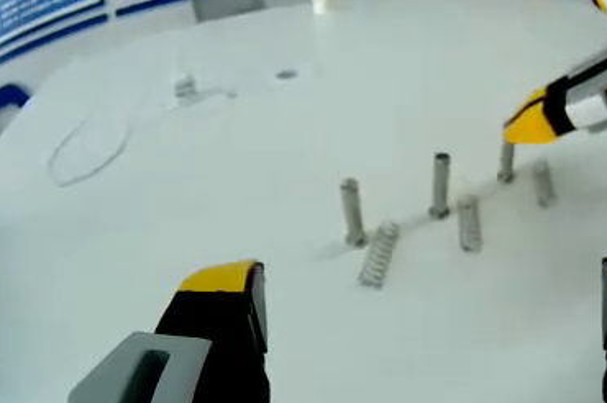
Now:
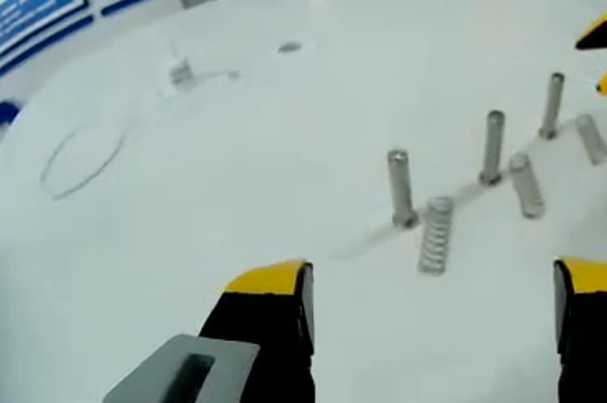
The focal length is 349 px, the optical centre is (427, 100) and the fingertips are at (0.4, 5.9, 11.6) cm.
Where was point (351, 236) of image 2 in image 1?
[312, 246]
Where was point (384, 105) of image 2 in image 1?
[358, 137]
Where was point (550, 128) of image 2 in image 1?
[509, 172]
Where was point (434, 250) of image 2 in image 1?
[376, 267]
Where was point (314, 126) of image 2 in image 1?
[294, 150]
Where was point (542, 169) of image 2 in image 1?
[486, 208]
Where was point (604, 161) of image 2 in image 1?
[552, 204]
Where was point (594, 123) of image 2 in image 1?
[549, 169]
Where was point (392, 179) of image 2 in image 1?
[345, 204]
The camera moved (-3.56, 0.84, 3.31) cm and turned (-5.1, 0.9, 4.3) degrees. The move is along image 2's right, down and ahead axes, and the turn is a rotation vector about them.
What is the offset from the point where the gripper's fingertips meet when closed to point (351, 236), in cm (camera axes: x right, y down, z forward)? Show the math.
Same point in image 1: (312, 246)
Lens distortion: too large to triangulate
Depth: about 21.2 cm
Right of the camera: about -4.9 cm
Down from the camera: about 8.9 cm
From the fingertips = (right, down, depth) - fingertips = (-4.9, 8.9, 21.2) - (0.4, 5.9, 11.6) = (-5.3, 3.0, 9.6) cm
Would the fingertips close on that exact spot? no
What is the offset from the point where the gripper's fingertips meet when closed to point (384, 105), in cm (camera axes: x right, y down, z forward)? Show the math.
Same point in image 1: (358, 137)
Lens distortion: too large to triangulate
Depth: about 34.5 cm
Right of the camera = (x - centre x) * depth / focal length = (384 - 427) * 34.5 / 349 = -4.3 cm
Down from the camera = (y - centre y) * depth / focal length = (105 - 100) * 34.5 / 349 = 0.5 cm
From the fingertips = (right, down, depth) - fingertips = (-4.3, 0.5, 34.5) - (0.4, 5.9, 11.6) = (-4.7, -5.4, 22.9) cm
Would the fingertips close on that exact spot? no
